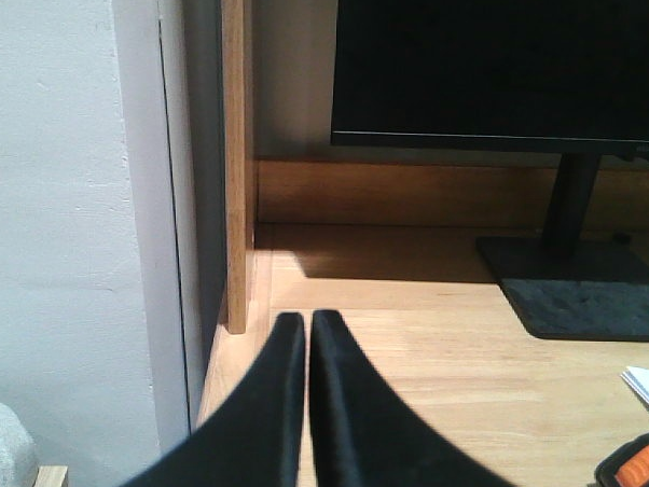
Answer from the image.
What depth does the camera see the point at (442, 99) at? 435 millimetres.
Find the depth of the point at (385, 470). 65 millimetres.
Which one is more distant from the lens: the point at (525, 284) or the point at (536, 234)? The point at (536, 234).
What's the depth to the point at (580, 101)? 440 millimetres.
